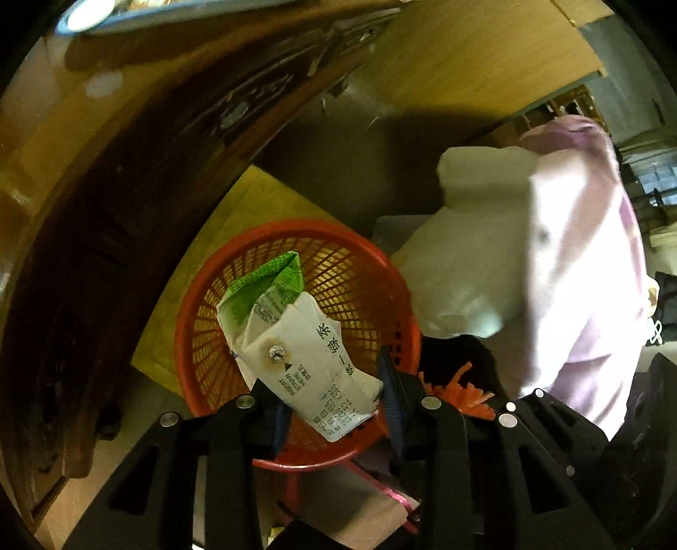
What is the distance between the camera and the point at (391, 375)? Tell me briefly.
The distance from the camera to the point at (391, 375) is 9.7 cm.
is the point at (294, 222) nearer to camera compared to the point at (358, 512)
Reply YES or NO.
YES
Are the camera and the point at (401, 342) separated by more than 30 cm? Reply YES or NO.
NO
